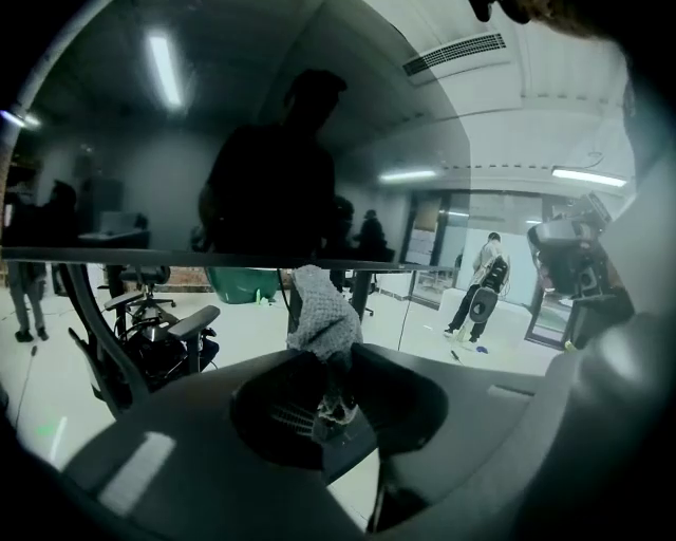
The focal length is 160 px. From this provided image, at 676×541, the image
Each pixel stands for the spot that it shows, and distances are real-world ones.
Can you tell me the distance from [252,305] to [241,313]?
0.281 metres

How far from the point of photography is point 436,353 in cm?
164.0

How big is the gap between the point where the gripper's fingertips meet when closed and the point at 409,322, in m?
2.743

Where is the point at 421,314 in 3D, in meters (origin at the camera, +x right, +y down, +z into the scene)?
(1.611, 0.903, 2.837)

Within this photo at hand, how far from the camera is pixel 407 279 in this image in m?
3.414

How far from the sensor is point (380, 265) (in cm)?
27.2

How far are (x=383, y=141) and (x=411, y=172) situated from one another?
0.321ft

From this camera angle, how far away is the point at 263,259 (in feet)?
0.508

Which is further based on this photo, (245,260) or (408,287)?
(408,287)

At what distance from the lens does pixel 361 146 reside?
19.7 centimetres

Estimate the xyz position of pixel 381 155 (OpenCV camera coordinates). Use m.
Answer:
(0.070, -0.182, 0.224)

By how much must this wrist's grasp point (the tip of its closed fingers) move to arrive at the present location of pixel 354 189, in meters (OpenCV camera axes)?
(0.013, -0.161, 0.097)

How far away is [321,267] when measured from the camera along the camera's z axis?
0.200 meters

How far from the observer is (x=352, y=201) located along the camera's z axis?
0.684ft

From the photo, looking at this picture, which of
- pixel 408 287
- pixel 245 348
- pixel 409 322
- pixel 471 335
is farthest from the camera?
pixel 408 287

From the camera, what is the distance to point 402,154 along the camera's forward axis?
0.256m

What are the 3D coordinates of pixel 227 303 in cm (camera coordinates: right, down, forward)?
(-169.3, 54.9, 212.5)

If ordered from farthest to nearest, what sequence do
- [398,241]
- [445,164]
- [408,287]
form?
1. [408,287]
2. [445,164]
3. [398,241]

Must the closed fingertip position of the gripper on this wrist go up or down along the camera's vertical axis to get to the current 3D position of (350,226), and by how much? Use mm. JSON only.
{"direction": "up", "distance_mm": 110}

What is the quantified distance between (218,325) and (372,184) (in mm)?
2125

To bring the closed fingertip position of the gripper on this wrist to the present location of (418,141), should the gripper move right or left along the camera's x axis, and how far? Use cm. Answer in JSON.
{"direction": "right", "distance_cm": 17.1}

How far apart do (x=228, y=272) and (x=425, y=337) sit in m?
2.915

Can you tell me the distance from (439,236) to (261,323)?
2.050 meters

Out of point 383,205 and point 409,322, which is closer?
point 383,205

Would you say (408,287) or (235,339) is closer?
(235,339)

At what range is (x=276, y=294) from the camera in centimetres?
287.2

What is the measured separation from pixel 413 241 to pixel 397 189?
12.1 cm
